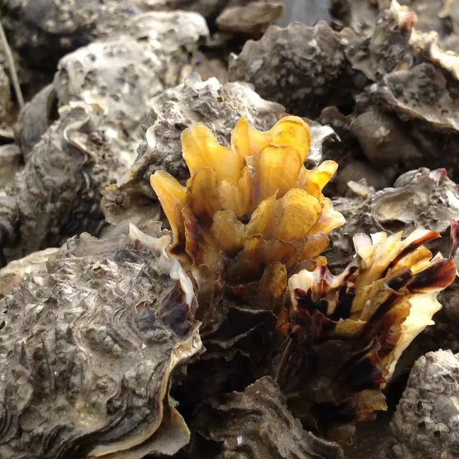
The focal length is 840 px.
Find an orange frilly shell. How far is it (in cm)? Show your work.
Position in the image: (248, 202)
Endpoints: (169, 222), (335, 173)
Size in pixels = sqrt((335 - 169)^2 + (222 - 173)^2) = 173 px
Real size: about 4.0 cm
Distance = focal length * real size / size in pixels = 840 * 4.0 / 173 = 19.4 cm
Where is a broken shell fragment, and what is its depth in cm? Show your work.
Position in the image: (359, 320)
Endpoints: (297, 398), (431, 233)
Size in pixels = sqrt((431 - 297)^2 + (398 - 233)^2) = 213 px
Real size: about 5.0 cm
Distance = focal length * real size / size in pixels = 840 * 5.0 / 213 = 19.7 cm
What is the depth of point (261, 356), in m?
0.21
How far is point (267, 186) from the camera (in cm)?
19.7
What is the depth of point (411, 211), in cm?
23.7
